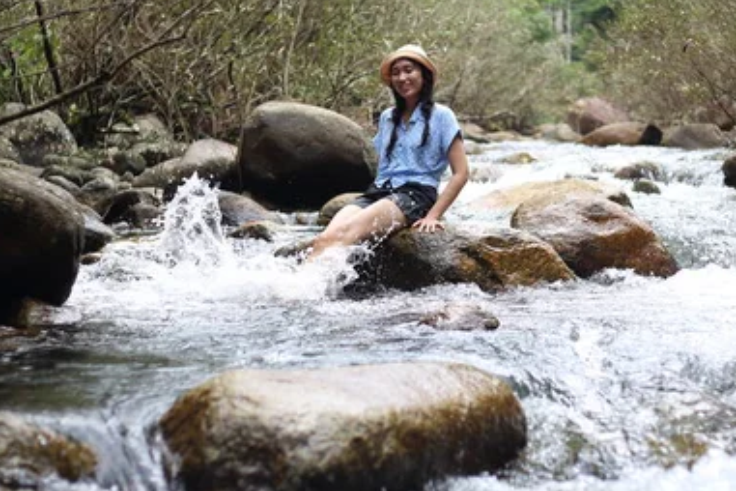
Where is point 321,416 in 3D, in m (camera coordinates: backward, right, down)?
(-3.92, -0.16, 0.58)

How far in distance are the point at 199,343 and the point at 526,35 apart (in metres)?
25.4

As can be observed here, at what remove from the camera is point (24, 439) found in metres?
3.92

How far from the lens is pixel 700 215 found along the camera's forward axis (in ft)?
34.8

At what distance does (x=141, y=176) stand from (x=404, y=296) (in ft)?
19.3

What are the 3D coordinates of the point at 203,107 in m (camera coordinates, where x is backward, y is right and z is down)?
(-15.01, -2.13, -1.79)

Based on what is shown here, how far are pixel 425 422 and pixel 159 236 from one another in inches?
219

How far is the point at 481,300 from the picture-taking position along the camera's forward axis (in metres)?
7.07

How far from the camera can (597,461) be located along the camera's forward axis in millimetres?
4374

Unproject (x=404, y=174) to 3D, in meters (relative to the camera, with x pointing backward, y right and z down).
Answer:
(-7.77, 0.25, -0.48)

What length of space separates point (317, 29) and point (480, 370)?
11.6 metres

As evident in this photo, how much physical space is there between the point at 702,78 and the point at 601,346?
1096 centimetres

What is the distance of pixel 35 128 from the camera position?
1300 centimetres

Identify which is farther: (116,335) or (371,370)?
(116,335)

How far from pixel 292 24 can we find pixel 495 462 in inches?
453

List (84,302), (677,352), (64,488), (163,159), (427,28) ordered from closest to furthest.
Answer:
(64,488), (677,352), (84,302), (163,159), (427,28)

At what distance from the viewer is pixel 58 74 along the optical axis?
13.2 metres

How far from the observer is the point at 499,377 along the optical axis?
4842mm

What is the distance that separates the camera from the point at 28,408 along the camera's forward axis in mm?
4381

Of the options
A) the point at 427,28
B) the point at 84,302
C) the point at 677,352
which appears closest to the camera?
the point at 677,352

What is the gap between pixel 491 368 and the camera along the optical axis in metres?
5.12

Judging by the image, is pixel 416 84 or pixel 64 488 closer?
pixel 64 488

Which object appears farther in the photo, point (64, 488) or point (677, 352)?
point (677, 352)
